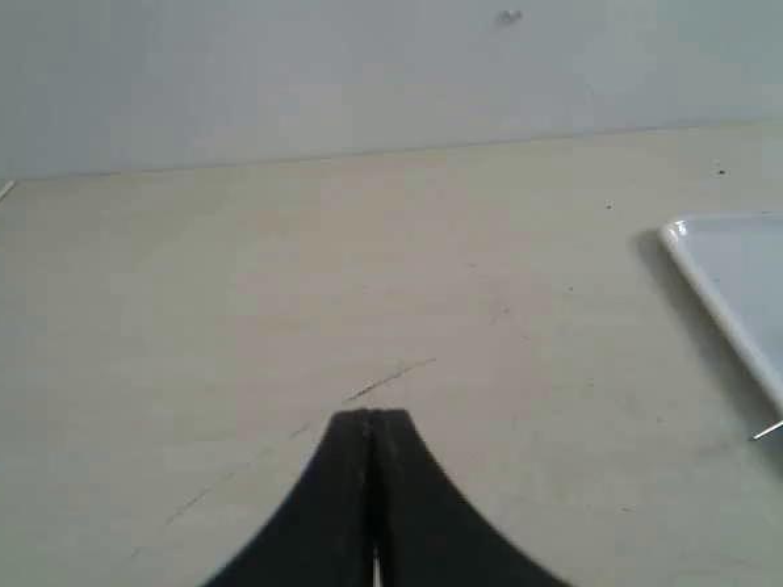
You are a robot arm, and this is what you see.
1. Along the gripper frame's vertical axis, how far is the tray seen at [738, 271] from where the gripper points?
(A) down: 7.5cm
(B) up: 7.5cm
(A)
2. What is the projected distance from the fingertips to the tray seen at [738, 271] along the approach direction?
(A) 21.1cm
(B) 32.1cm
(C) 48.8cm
(B)
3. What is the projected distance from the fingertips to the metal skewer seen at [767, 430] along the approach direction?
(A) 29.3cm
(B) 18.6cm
(B)
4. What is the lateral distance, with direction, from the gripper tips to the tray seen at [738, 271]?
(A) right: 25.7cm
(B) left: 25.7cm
(A)
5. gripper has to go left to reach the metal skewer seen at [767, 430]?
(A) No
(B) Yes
(A)
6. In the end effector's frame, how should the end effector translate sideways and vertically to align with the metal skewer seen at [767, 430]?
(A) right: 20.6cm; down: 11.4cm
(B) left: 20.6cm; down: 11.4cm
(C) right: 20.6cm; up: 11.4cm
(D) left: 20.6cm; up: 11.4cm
(A)
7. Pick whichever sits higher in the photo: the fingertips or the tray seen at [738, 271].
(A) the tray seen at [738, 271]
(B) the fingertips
(A)
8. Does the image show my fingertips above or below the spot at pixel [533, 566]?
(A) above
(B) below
(A)
